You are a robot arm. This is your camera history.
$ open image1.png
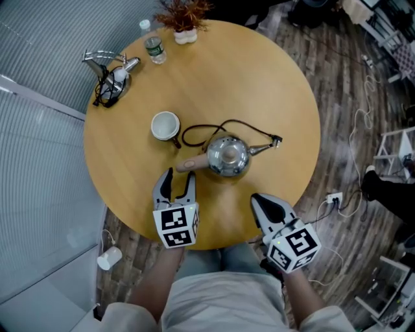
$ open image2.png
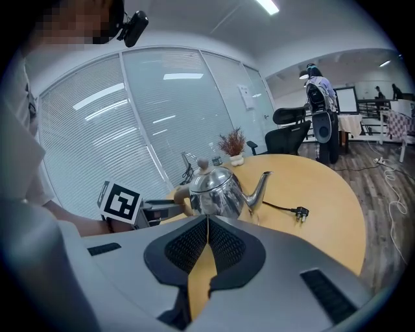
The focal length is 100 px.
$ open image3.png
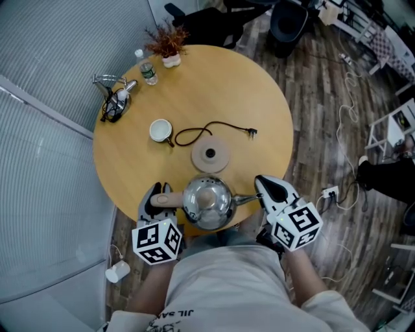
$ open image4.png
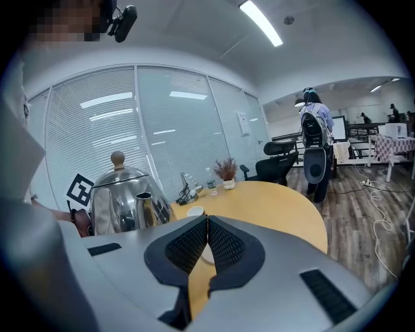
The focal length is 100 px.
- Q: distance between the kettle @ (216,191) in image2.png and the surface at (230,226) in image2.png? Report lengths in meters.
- 0.09 metres.
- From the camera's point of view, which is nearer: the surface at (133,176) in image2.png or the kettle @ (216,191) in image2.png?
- The kettle @ (216,191) in image2.png.
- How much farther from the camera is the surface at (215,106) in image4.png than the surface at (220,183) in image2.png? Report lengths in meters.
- 1.20 metres.
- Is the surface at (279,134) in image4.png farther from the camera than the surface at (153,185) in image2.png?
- Yes.
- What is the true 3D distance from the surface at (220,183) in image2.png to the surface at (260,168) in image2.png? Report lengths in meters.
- 0.47 metres.
